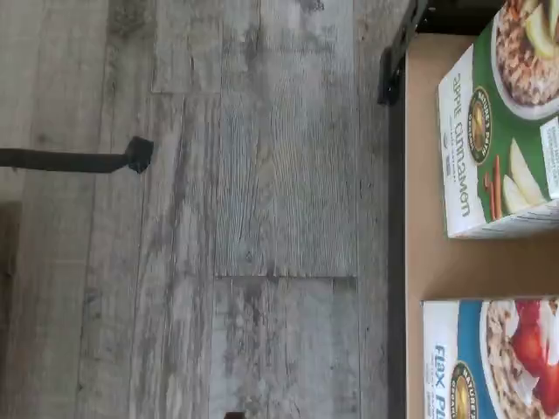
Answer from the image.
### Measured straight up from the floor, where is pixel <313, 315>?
Approximately 0.0 cm

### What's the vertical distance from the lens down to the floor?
Approximately 48.4 cm

